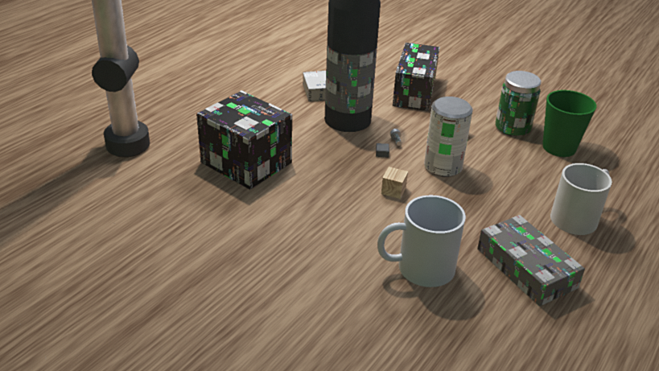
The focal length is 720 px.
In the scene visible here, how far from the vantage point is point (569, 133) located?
1243 millimetres

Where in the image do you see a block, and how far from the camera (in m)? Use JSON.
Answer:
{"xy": [382, 150], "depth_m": 1.255}

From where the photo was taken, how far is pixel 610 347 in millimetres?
931

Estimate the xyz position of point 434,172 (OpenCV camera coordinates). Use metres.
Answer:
(0.177, -0.022, 1.217)

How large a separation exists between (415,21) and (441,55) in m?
0.18

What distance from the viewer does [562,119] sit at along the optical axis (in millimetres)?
1230

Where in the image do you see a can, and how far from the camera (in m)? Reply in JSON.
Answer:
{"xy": [447, 136], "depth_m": 1.168}

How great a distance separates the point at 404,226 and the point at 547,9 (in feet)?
3.51

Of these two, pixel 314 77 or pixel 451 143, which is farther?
pixel 314 77

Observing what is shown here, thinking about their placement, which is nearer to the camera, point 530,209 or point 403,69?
point 530,209

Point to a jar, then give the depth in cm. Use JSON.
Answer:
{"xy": [518, 103], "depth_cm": 128.4}

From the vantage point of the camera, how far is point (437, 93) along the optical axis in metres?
1.45

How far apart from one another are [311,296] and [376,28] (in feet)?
1.61

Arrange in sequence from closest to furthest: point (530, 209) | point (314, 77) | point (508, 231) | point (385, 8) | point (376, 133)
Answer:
point (508, 231)
point (530, 209)
point (376, 133)
point (314, 77)
point (385, 8)

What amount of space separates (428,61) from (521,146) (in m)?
0.25

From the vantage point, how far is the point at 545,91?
1473 millimetres

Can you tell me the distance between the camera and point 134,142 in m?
1.22

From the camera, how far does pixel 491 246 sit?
104.2 centimetres

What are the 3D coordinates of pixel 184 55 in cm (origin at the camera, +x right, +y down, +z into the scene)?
(-30.8, -27.7, 154.5)

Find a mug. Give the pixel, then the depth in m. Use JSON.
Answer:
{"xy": [426, 247], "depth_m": 0.967}

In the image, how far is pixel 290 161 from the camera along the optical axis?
4.037ft
